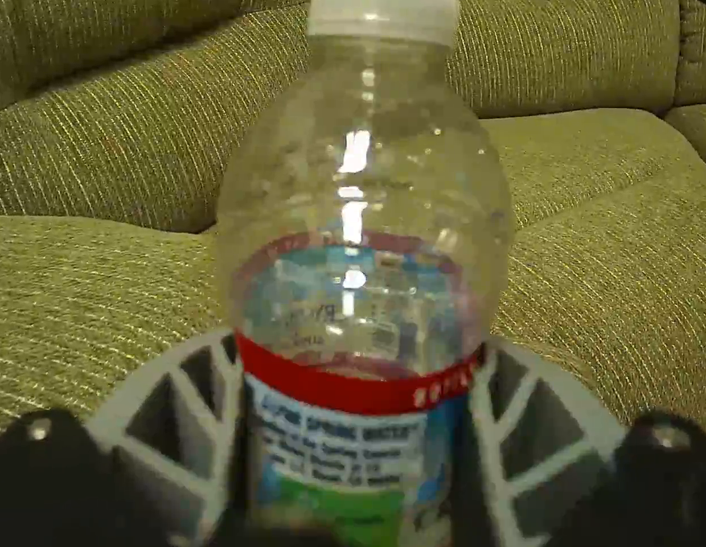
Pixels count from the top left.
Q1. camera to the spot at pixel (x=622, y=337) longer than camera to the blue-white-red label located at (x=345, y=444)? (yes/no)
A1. Yes.

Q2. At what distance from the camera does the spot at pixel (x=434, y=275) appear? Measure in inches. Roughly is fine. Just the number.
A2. 4

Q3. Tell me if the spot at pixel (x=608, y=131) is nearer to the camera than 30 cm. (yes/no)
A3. No.

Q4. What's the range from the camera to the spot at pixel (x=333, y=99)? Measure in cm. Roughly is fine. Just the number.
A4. 10

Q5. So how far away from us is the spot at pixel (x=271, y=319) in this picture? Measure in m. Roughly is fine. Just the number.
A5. 0.10

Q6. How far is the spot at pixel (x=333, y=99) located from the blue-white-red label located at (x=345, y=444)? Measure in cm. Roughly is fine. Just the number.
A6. 6

